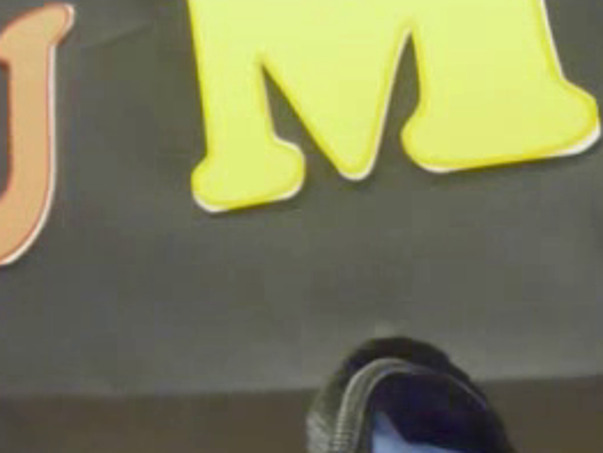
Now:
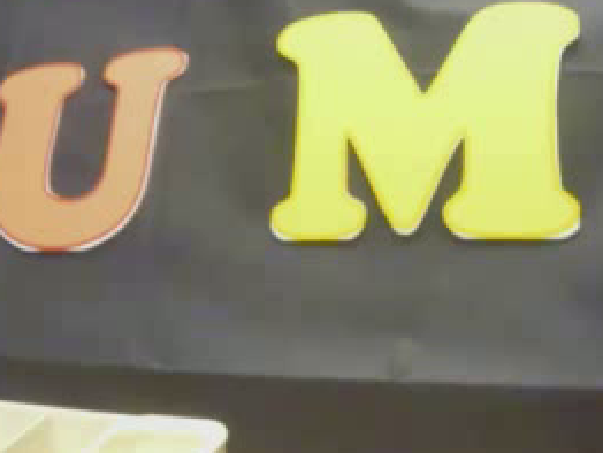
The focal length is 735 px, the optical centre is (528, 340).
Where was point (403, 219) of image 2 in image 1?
[353, 158]
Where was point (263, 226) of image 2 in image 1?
[187, 197]
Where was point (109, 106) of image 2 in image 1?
[5, 87]
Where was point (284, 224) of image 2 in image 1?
[209, 190]
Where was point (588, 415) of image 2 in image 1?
out of view
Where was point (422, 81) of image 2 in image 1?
out of view
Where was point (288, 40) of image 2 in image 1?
out of view
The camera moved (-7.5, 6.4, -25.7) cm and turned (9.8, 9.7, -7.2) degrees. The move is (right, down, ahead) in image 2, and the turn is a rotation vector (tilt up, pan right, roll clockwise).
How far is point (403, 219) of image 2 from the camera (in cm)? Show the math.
Same point in image 1: (353, 158)
Lens distortion: too large to triangulate
Depth by eye ~ 80.4 cm
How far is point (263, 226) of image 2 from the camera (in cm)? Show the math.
Same point in image 1: (187, 197)
Lens distortion: too large to triangulate
Depth by eye ~ 81.1 cm
